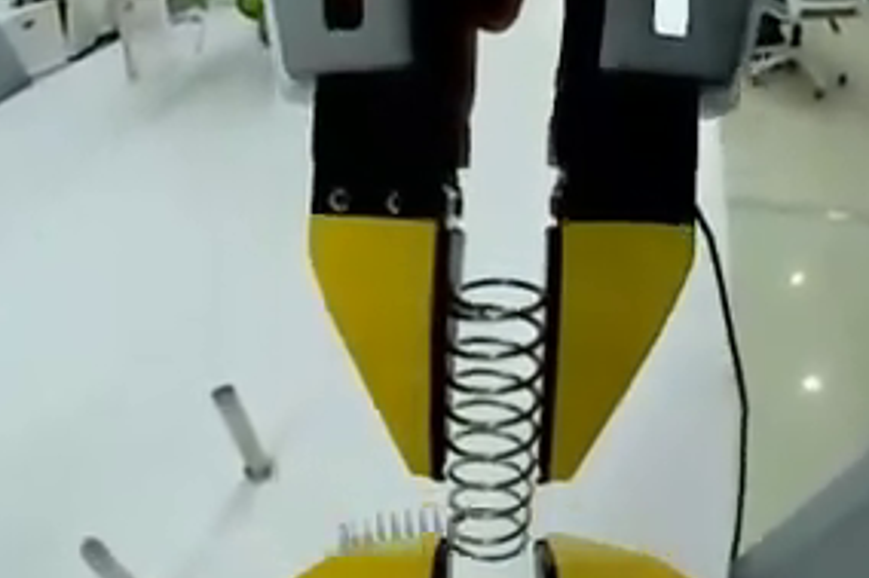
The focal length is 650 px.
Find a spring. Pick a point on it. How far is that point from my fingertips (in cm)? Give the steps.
Where the fingertips would meet: at (522, 546), depth ≈ 11.6 cm
Spring: at (497, 365), depth ≈ 10.8 cm
Ahead = object depth - fingertip depth = 10.8 - 11.6 = -0.8 cm
Right of the fingertips ≈ -0.5 cm
Down from the fingertips ≈ -3.8 cm
Distance = √(ahead² + right² + down²) = √((-0.8)² + (-0.5)² + (-3.8)²) = 3.9 cm
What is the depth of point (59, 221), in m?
0.52
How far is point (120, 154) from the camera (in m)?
0.64
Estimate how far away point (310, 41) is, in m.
0.09
